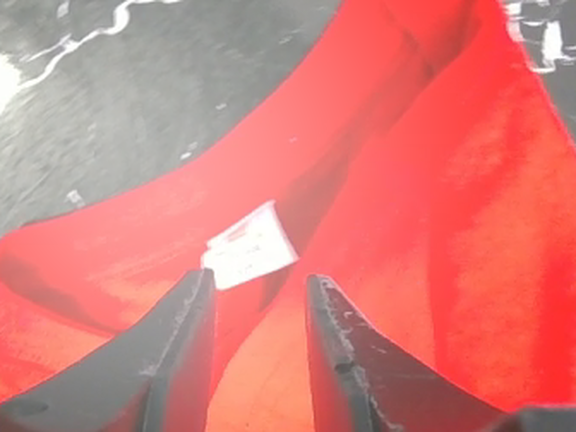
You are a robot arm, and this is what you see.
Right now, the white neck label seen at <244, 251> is 0.06 metres from the gripper tips.
